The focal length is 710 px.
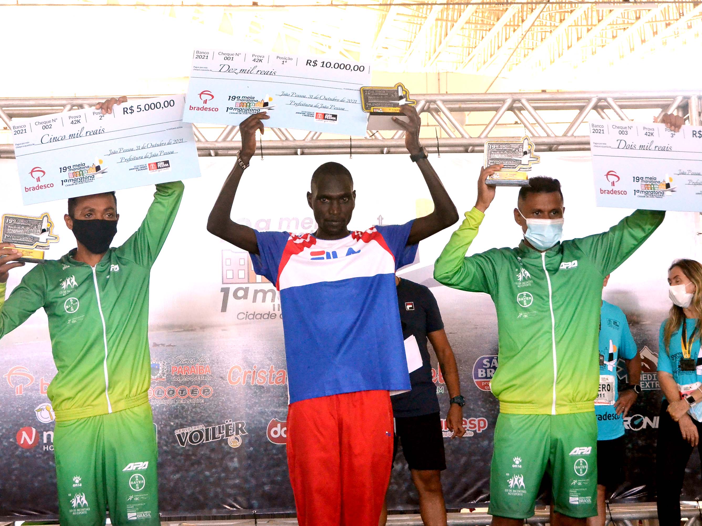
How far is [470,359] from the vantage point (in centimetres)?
479

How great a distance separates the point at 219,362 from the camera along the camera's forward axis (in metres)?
4.74

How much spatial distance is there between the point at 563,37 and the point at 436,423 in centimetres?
1130

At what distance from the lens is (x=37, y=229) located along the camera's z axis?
130 inches

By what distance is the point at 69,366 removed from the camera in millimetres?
3301

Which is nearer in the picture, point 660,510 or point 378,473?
point 378,473

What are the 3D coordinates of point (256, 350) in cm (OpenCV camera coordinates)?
(-63, 59, 475)

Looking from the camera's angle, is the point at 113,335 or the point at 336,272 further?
the point at 113,335

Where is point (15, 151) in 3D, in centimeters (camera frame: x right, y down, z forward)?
(-151, -50, 323)

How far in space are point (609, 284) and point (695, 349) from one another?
1.09m

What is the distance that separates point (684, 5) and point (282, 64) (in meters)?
10.1

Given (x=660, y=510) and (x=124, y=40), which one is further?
(x=124, y=40)

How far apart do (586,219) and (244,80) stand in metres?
2.69

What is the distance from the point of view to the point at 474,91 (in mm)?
12943

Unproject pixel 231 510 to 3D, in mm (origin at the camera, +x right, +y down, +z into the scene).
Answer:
(-781, 1626, 4668)

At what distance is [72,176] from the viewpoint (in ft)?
10.8

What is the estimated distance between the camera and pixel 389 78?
12.8m

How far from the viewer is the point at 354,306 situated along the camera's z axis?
2.73 meters

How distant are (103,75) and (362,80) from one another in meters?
10.2

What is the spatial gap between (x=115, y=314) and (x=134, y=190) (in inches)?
68.7

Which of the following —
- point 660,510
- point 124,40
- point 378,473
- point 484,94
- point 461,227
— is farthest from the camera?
point 124,40

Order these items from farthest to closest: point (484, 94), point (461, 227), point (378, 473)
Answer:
point (484, 94) → point (461, 227) → point (378, 473)

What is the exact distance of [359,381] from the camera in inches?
104
